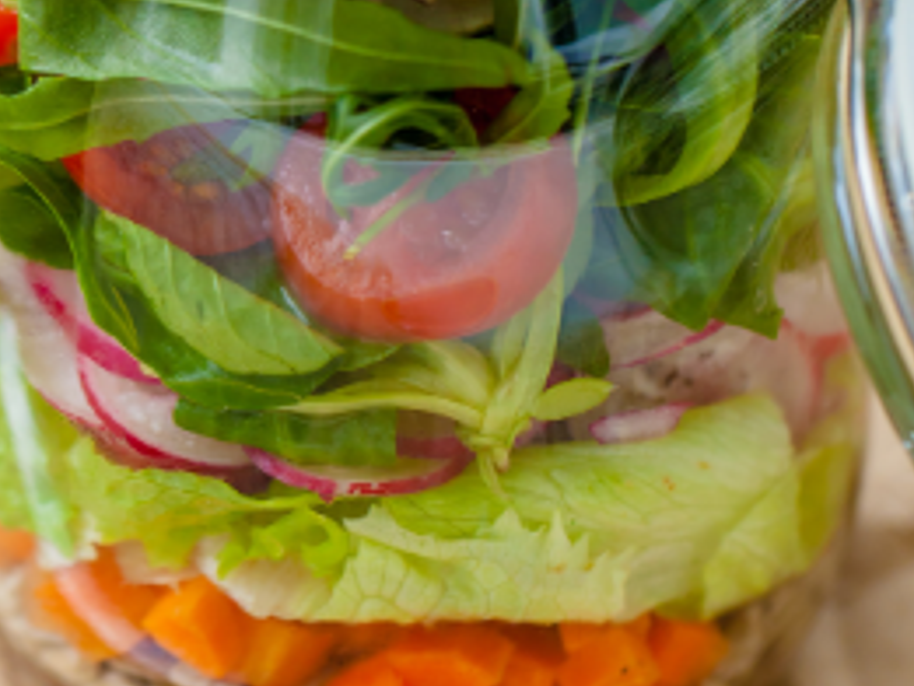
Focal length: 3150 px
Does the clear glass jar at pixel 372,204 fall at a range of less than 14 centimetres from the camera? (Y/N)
N

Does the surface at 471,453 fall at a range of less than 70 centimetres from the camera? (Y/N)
Y

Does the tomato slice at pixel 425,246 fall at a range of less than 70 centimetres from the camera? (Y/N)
Y

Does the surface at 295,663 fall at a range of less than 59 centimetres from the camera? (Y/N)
Y

